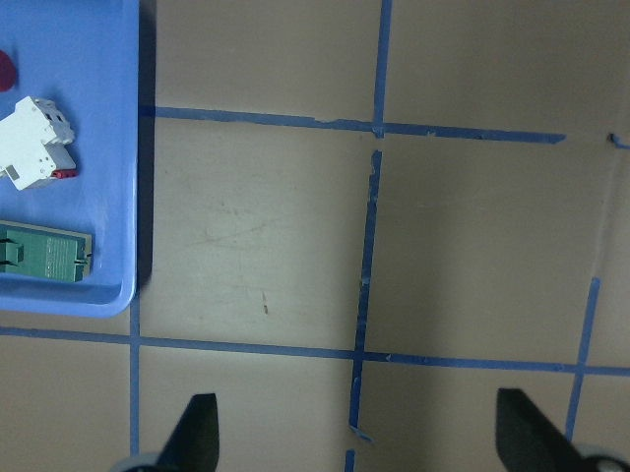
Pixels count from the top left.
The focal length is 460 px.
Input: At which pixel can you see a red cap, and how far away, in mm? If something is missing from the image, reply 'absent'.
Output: [5, 69], 432 mm
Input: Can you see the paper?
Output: Nope.
